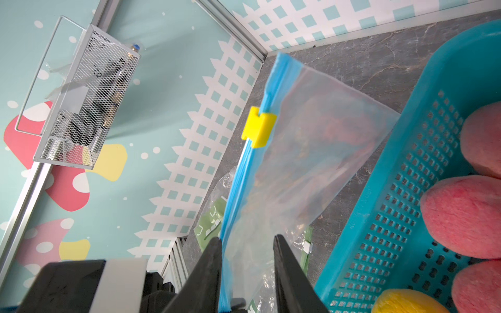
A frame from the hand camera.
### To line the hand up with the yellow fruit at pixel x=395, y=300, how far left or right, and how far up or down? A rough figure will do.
14 centimetres to the right and 11 centimetres down

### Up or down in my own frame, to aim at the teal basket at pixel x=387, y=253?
down

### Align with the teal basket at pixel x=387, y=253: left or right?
right

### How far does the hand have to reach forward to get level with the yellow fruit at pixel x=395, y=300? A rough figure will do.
approx. 3 centimetres

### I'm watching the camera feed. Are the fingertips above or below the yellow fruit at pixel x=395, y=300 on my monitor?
above

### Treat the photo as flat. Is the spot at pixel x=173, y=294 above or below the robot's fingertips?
below

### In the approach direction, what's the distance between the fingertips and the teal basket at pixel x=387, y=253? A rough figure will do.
approx. 7 centimetres

